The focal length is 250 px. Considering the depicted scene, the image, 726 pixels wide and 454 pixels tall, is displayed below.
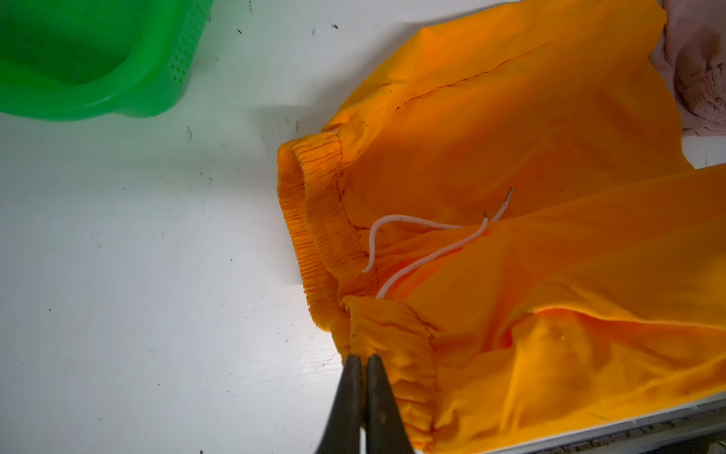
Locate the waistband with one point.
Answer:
(314,220)

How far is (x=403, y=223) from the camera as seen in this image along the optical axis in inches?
9.71

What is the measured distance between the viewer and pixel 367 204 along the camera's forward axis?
0.817 ft

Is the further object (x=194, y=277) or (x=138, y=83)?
(x=194, y=277)

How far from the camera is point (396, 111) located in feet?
0.862

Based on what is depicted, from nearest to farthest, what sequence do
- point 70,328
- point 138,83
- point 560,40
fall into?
point 138,83 → point 70,328 → point 560,40

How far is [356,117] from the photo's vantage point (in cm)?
21.7

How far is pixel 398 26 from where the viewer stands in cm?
28.5

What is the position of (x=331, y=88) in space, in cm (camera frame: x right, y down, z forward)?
(-3.1, -12.9, 26.7)

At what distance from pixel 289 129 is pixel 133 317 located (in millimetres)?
213

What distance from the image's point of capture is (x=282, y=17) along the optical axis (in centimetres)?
25.9

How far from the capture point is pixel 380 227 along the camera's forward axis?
0.781ft

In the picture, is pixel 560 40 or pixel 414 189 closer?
pixel 414 189

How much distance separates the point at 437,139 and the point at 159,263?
0.962ft

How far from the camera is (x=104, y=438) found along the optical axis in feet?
0.717

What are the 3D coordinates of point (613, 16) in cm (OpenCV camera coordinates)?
(30.5, -23.0, 30.7)

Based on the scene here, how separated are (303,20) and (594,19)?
34.2 cm

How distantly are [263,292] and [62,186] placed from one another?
0.187 meters
